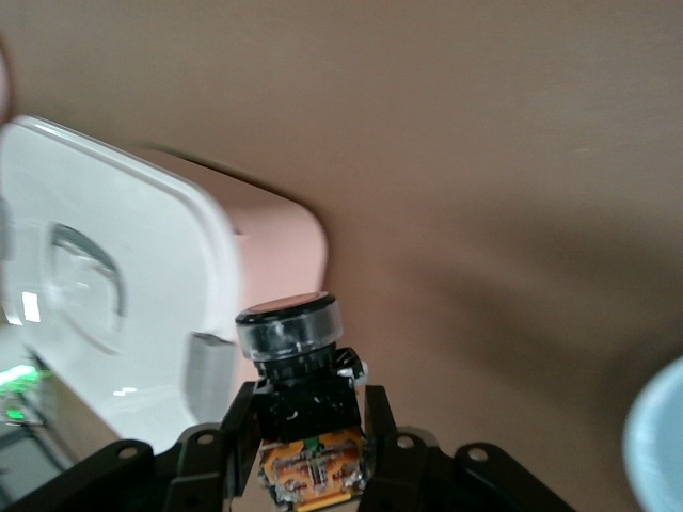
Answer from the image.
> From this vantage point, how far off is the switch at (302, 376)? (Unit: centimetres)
14.3 centimetres.
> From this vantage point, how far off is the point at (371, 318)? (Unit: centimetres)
38.1 centimetres.
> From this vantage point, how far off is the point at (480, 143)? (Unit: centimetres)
30.0 centimetres.
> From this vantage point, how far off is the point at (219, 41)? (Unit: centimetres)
41.8 centimetres.
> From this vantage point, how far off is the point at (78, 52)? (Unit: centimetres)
56.2 centimetres.
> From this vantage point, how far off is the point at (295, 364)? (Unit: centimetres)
14.2 centimetres.
